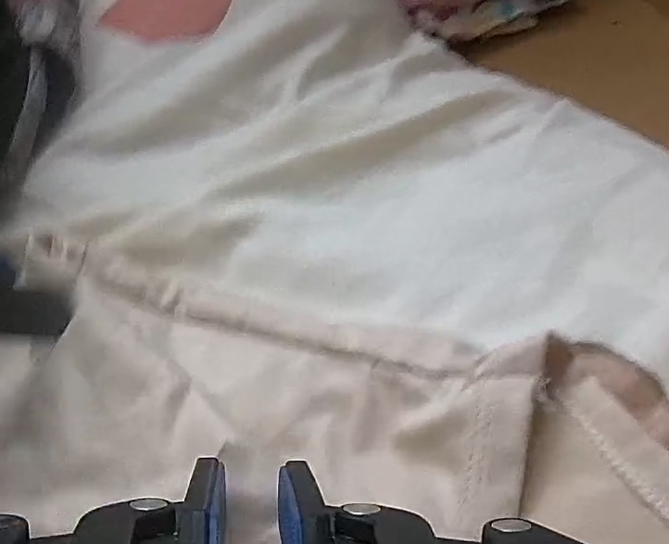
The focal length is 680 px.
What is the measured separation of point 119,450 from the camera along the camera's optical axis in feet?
0.643

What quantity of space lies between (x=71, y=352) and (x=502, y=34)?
12.24 inches

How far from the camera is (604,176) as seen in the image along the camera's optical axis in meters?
0.250

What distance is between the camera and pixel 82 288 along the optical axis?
0.800 ft

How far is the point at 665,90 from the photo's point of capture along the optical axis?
336 mm

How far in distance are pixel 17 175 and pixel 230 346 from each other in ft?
0.515

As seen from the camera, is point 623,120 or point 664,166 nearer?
point 664,166

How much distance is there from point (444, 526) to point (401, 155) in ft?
0.509

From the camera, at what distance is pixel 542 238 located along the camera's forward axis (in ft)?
0.765

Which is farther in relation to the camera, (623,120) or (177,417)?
(623,120)

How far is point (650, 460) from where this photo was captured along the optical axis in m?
0.165

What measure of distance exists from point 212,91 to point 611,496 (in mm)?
243

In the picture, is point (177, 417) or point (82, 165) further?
point (82, 165)

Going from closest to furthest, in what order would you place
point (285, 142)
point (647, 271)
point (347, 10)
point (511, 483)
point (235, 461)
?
point (511, 483), point (235, 461), point (647, 271), point (285, 142), point (347, 10)

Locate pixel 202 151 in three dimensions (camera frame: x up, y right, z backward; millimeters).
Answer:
(54, -58, -301)

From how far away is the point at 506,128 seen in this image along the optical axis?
279 millimetres

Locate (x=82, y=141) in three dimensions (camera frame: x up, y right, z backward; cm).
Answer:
(6.3, -11.8, -30.7)

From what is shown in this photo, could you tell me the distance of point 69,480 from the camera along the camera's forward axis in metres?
0.190

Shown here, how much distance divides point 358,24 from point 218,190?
0.129m

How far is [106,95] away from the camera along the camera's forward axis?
0.319 meters

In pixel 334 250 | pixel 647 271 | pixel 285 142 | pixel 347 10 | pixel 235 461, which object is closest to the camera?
pixel 235 461

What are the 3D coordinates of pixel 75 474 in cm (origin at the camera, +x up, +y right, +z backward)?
(-6.2, -7.8, -19.2)

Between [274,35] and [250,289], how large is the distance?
14.5cm
